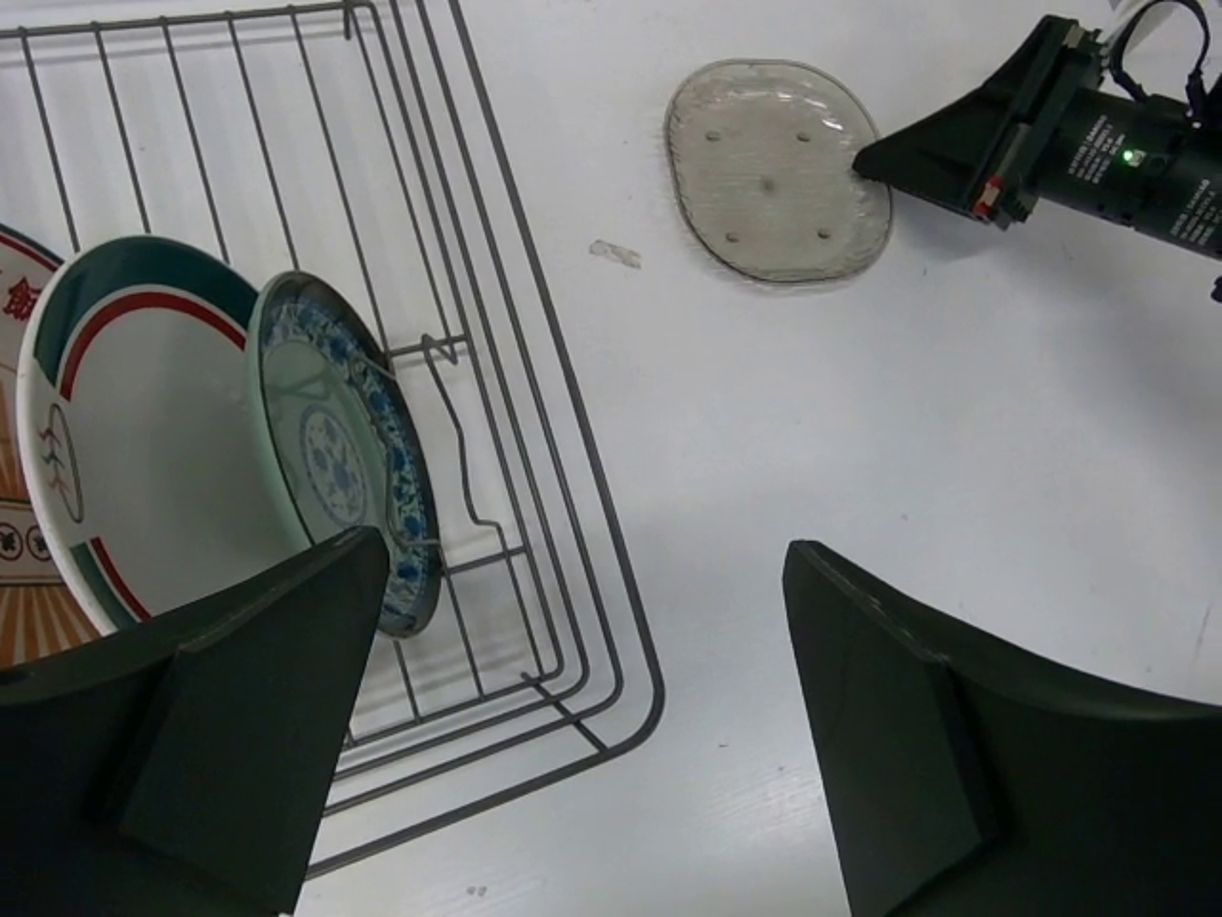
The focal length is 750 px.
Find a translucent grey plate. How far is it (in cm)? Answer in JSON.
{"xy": [778, 169], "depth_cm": 46.3}
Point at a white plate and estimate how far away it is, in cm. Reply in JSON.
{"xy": [142, 459], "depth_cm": 23.8}
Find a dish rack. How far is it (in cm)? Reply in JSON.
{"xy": [554, 497], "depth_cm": 39.6}
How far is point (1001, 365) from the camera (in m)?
0.48
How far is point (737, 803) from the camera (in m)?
0.39
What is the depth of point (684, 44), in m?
0.46
